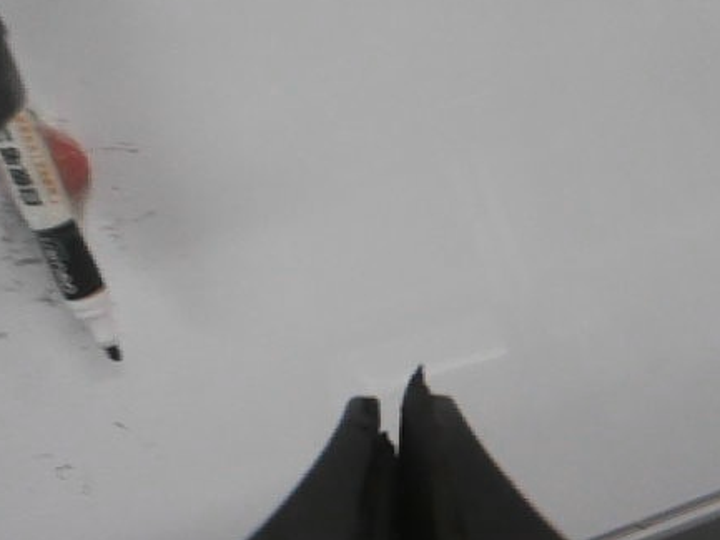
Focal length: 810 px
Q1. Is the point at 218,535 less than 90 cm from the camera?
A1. Yes.

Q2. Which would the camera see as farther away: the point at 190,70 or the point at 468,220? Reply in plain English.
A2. Comparing how far the point at 190,70 and the point at 468,220 are from the camera, the farther is the point at 468,220.

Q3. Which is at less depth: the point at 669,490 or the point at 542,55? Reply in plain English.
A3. For the point at 669,490 versus the point at 542,55, closer to the camera is the point at 542,55.

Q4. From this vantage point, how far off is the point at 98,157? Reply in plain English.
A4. The point at 98,157 lies at roughly 30.4 cm from the camera.

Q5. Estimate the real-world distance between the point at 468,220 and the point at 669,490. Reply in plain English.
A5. The real-world distance between the point at 468,220 and the point at 669,490 is approximately 21.1 cm.

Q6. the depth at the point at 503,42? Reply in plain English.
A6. The camera is separated from the point at 503,42 by 32.0 cm.

